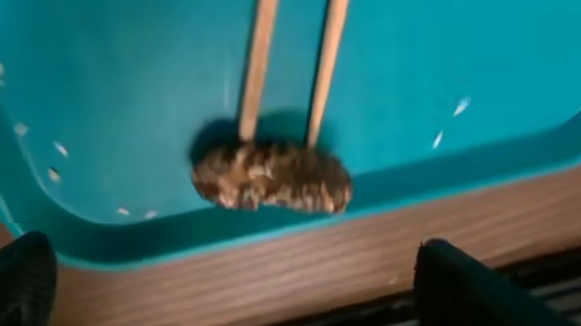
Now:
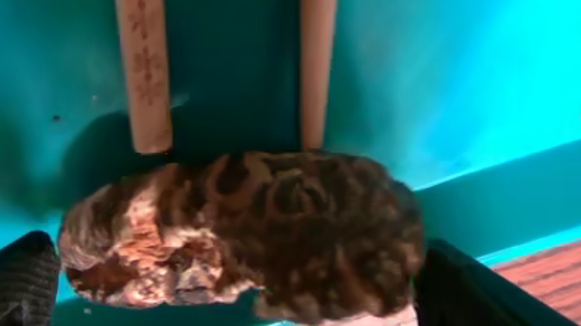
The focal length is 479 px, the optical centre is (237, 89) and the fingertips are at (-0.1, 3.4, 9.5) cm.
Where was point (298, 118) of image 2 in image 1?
[307, 134]
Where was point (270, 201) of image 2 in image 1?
[298, 163]
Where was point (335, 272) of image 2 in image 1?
[320, 192]
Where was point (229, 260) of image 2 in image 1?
[275, 184]
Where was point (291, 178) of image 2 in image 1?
[304, 157]
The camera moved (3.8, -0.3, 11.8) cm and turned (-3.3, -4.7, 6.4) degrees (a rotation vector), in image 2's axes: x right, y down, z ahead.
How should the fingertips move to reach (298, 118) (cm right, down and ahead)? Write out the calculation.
In image 1: (307, 134)
Lens distortion: small
Without the rotation = (307, 134) rotated by (3.3, 4.7, -6.4) degrees = (350, 96)
Shift in x = 350 − 298 = 52 px
Pixels from centre = 350 − 237 = 113 px
Depth = (focal length × move right − pixels from centre × move ahead) ÷ shift = (479 × 3.8 − 113 × 11.8) ÷ 52 = (1820.2 − 1333.4) ÷ 52 = 486.8 ÷ 52 = 9.4 cm
Right of the camera = (x − centre x) × depth ÷ focal length = (298 − 237) × 9.4 ÷ 479 = 1.2 cm
Down from the camera = (y − centre y) × depth ÷ focal length = (118 − 89) × 9.4 ÷ 479 = 0.6 cm
Offset = (right, down, depth) − fingertips = (1.2, 0.6, 9.4) − (-0.1, 3.4, 9.5) = (1.3, -2.8, -0.1) cm
Between the fingers? no
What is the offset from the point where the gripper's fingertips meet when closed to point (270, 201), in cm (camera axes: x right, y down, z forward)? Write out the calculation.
In image 1: (298, 163)
Lens distortion: small
Without the rotation = (298, 163) rotated by (3.3, 4.7, -6.4) degrees = (344, 126)
Shift in y = 126 − 201 = -75 px
Pixels from centre = 126 − 89 = 37 px
Depth = (focal length × move down − pixels from centre × move ahead) ÷ shift = (479 × (-0.3) − 37 × 11.8) ÷ (-75) = (-143.7 − 436.6) ÷ (-75) = -580.3 ÷ (-75) = 7.7 cm
Right of the camera = (x − centre x) × depth ÷ focal length = (270 − 237) × 7.7 ÷ 479 = 0.5 cm
Down from the camera = (y − centre y) × depth ÷ focal length = (201 − 89) × 7.7 ÷ 479 = 1.8 cm
Offset = (right, down, depth) − fingertips = (0.5, 1.8, 7.7) − (-0.1, 3.4, 9.5) = (0.6, -1.6, -1.8) cm
Between the fingers? no
